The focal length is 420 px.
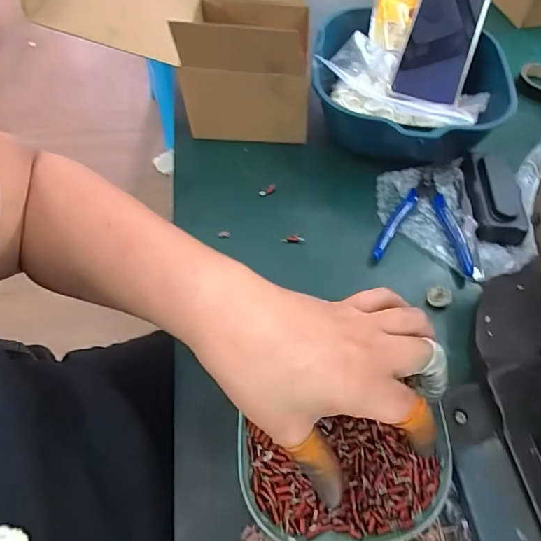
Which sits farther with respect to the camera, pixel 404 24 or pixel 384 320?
pixel 404 24

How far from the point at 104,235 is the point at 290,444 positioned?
16.4 centimetres

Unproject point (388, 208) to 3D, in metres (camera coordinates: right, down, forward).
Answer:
(0.117, -0.061, 0.402)

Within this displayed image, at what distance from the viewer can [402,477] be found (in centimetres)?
27.1

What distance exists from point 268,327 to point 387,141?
0.931 feet

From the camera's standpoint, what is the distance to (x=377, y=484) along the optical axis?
0.272 meters

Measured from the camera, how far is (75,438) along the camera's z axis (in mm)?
251

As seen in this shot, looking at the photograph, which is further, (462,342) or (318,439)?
(462,342)

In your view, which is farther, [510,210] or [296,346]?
[510,210]

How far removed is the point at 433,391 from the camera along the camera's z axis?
250mm

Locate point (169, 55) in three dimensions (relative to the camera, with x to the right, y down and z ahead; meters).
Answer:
(-0.088, -0.192, 0.378)

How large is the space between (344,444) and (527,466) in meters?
0.115

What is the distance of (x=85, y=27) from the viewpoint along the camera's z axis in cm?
37.6

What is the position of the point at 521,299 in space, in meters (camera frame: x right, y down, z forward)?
(0.209, 0.024, 0.330)

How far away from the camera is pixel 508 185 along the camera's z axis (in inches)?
14.84

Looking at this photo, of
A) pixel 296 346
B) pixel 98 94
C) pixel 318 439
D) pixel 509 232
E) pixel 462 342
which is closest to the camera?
pixel 296 346

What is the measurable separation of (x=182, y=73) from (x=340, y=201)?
19.2 centimetres

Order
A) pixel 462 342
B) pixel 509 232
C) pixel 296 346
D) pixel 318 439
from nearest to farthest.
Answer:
pixel 296 346
pixel 318 439
pixel 462 342
pixel 509 232

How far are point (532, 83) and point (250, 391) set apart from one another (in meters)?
0.531

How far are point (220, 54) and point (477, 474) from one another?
1.243ft

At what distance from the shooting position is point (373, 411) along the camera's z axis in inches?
8.74

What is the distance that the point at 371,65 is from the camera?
1.472 feet

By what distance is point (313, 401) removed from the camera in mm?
221
